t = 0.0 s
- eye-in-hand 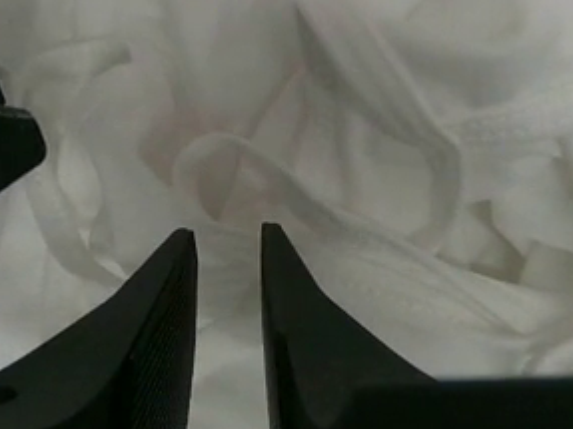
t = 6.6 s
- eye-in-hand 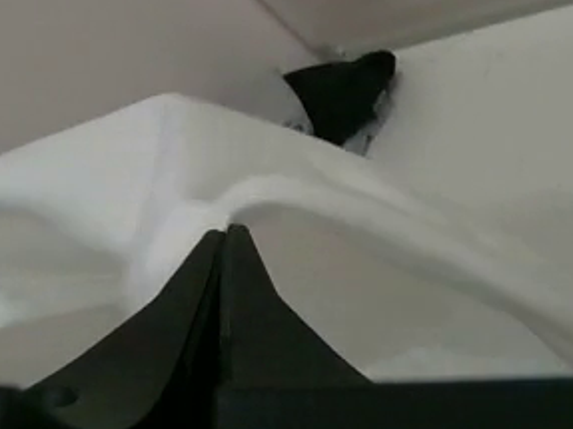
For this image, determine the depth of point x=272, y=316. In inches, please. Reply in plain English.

The distance between the lens and point x=272, y=316 is 4.0 in.

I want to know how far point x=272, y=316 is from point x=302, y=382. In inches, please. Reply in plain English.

Going straight from point x=272, y=316 to point x=302, y=382 covers 0.9 in.

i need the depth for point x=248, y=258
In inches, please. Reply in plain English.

Point x=248, y=258 sits 5.1 in from the camera.

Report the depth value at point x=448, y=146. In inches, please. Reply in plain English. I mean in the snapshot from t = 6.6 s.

The range from the camera to point x=448, y=146 is 28.8 in.

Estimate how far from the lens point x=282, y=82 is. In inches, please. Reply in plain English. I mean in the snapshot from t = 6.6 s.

The distance between the lens and point x=282, y=82 is 35.4 in.

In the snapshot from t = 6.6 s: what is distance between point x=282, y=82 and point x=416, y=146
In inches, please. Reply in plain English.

A straight line from point x=282, y=82 to point x=416, y=146 would be 8.0 in long.

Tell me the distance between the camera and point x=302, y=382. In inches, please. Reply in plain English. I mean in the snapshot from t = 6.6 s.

Point x=302, y=382 lies at roughly 3.2 in from the camera.

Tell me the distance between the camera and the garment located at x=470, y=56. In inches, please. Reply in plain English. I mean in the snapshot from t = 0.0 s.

Relative to the camera, the garment located at x=470, y=56 sits at a depth of 4.9 in.

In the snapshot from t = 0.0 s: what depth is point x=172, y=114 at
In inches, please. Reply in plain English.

Point x=172, y=114 appears at a camera distance of 7.0 in.

